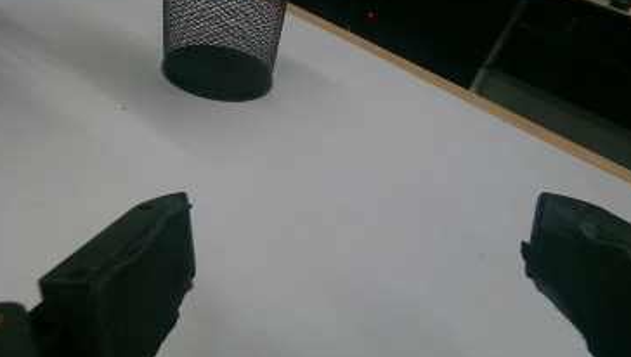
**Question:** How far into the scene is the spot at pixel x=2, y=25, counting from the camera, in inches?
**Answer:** about 10.8 in

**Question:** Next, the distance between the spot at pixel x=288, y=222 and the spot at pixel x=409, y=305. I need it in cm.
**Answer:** about 7.3 cm

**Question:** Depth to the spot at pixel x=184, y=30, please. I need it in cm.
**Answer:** about 24.2 cm

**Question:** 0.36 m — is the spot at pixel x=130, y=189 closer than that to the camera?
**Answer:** yep

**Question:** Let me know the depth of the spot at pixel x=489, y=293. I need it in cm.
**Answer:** about 19.7 cm

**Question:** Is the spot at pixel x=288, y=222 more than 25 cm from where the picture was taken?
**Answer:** nope

